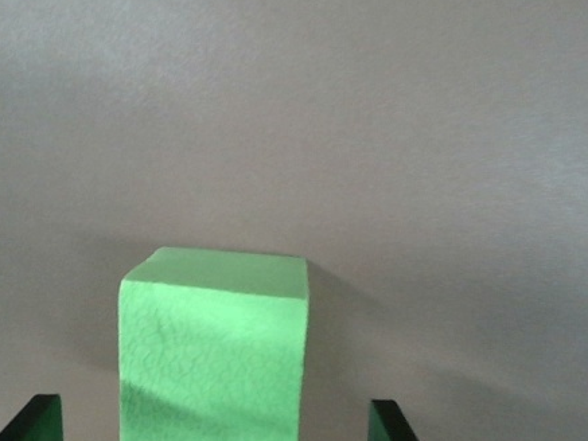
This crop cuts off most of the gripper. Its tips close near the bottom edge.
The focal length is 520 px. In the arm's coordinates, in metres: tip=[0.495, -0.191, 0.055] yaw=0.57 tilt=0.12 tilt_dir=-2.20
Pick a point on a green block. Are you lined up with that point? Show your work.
Green block: at (210, 358)
Spot straight below the gripper: (217, 422)
Offset right in the picture ~ -0.002 m
Offset up in the picture ~ 0.021 m
Picture right, in the arm's axes = (cos(yaw), sin(yaw)) = (cos(0.57), sin(0.57)) = (0.842, 0.540)
Picture up, in the arm's axes = (-sin(yaw), cos(yaw)) = (-0.540, 0.842)
Move = offset right * picture right + offset up * picture up = -0.002 * (0.842, 0.540) + 0.021 * (-0.540, 0.842) = (-0.013, 0.017) m
Goal = tip + move = (0.495, -0.191) + (-0.013, 0.017) = (0.482, -0.174) m
Distance to move = sqrt((-0.013)**2 + 0.017**2) = 0.021 m
Lined up (within 0.02 m)? 0.021 >= 0.02, so no
